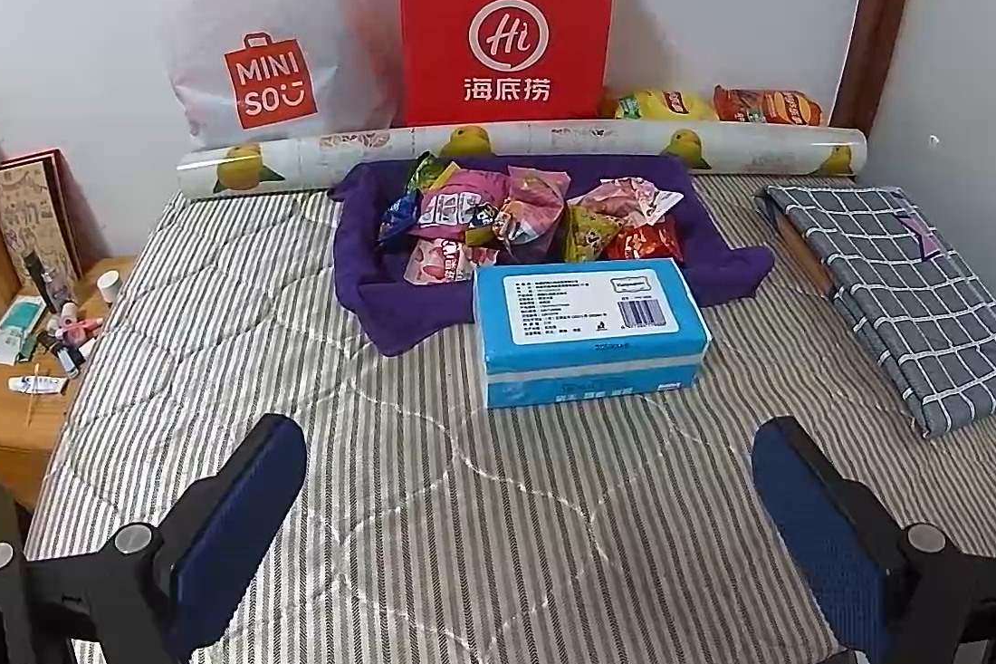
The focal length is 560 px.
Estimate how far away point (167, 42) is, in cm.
46.9
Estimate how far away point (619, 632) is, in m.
0.259
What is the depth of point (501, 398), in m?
0.370
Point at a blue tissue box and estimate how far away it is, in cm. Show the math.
Position in the image: (561, 331)
Edges: (479, 338), (701, 316)
Size in the image = sqrt((701 - 479)^2 + (338 - 316)^2) = 223 px
Real size: about 15.6 cm
Distance = focal length * real size / size in the image = 560 * 15.6 / 223 = 39.2 cm
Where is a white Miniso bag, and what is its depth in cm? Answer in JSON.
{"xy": [264, 24], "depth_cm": 47.0}
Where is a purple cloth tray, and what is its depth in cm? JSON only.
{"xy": [395, 311], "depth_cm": 40.6}
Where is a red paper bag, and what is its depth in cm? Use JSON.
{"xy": [505, 4], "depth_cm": 53.2}
